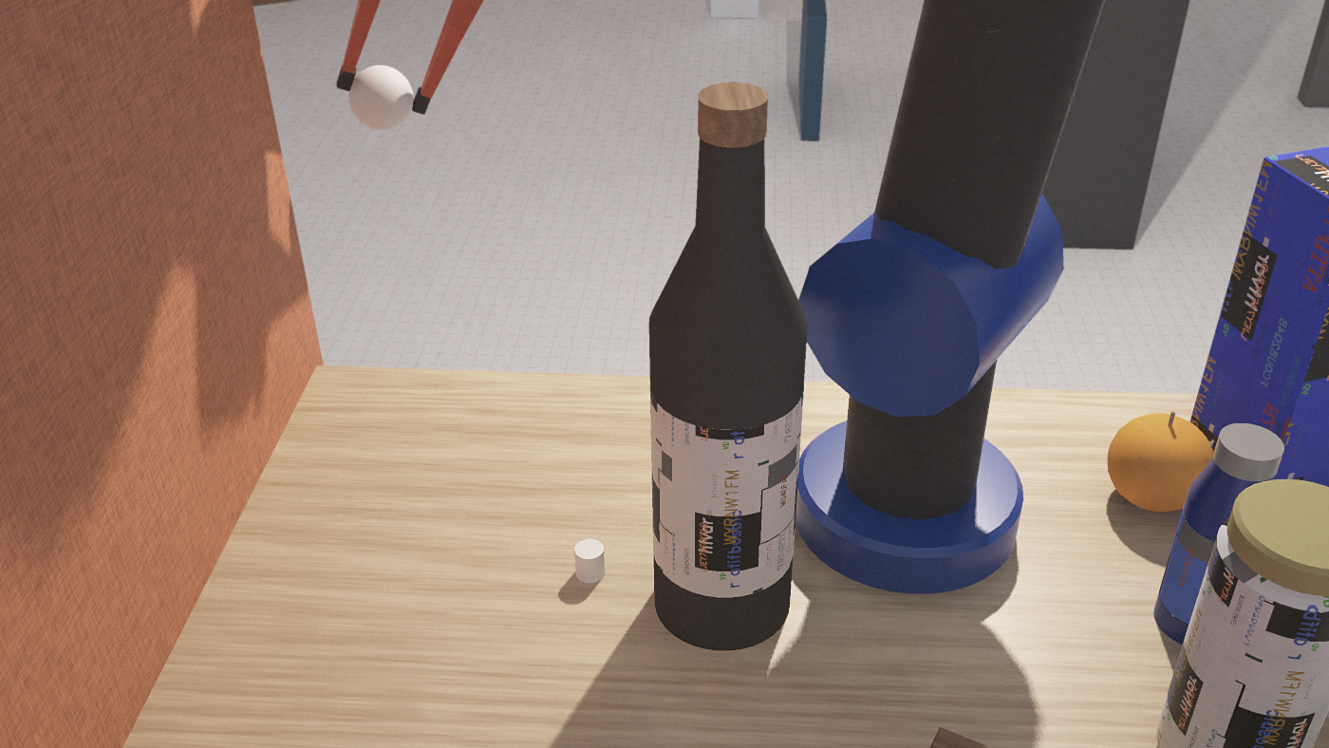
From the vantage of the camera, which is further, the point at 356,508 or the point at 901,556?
the point at 356,508

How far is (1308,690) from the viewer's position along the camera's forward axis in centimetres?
56.0

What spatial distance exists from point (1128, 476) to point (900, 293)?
0.750 ft

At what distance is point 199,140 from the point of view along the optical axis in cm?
71.6

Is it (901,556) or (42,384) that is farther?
(901,556)

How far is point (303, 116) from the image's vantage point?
2.880 meters

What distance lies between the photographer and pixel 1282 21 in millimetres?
3299

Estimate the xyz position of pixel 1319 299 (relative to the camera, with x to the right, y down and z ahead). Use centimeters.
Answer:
(35.2, -4.0, 69.7)

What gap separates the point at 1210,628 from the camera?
57.4cm

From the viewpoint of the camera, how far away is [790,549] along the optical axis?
2.246 ft

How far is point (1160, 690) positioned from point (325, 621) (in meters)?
0.448

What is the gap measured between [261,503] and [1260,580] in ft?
1.839

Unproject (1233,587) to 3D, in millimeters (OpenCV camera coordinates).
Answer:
(243, 91, 553)

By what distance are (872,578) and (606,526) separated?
163 millimetres

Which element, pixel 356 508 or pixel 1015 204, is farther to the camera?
pixel 356 508

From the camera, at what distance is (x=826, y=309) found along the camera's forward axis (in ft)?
2.184

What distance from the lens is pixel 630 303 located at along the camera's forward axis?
7.310ft
